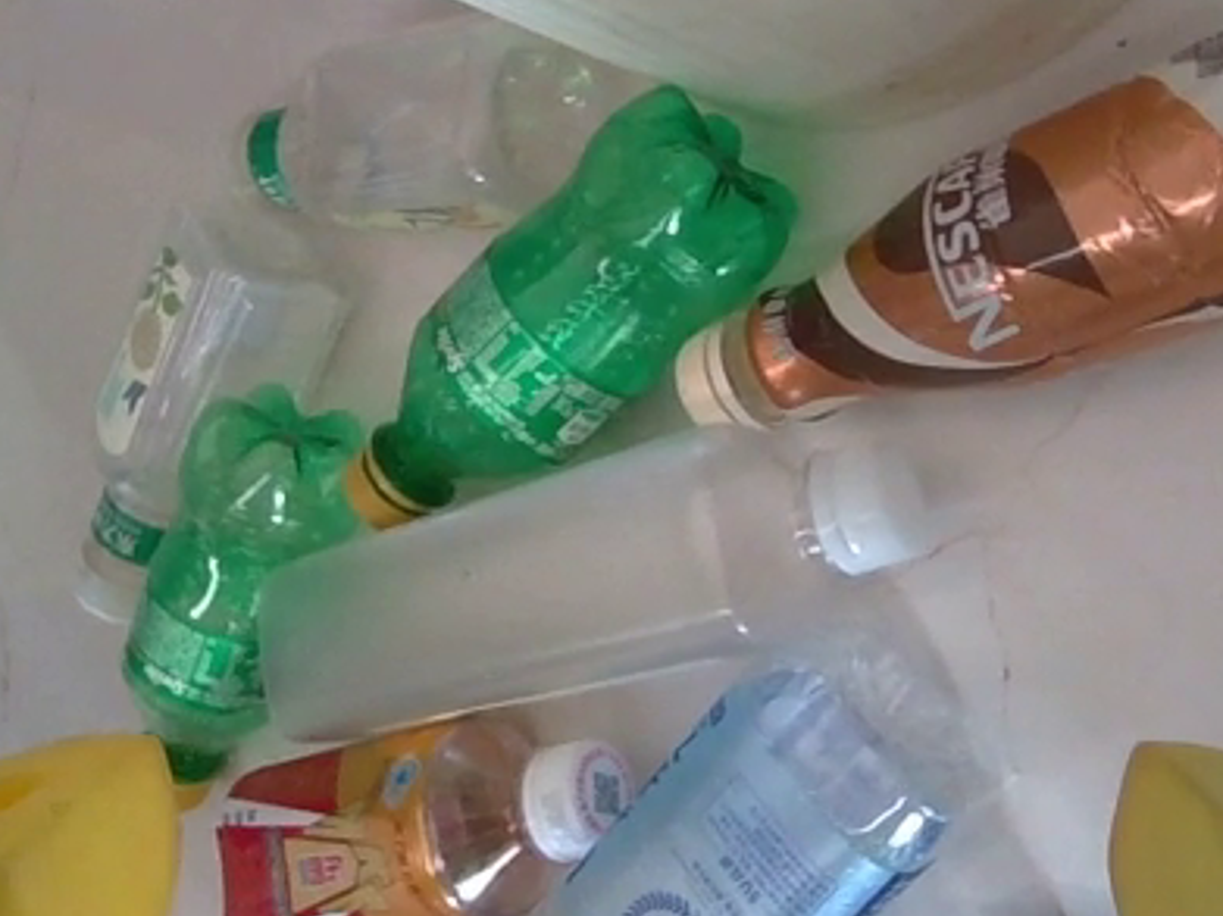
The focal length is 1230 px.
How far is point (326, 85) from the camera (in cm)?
40.0
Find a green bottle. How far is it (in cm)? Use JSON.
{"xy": [264, 467], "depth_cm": 39.0}
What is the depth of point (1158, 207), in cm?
23.8
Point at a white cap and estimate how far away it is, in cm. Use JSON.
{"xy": [874, 517], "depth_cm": 28.6}
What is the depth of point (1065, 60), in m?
0.314
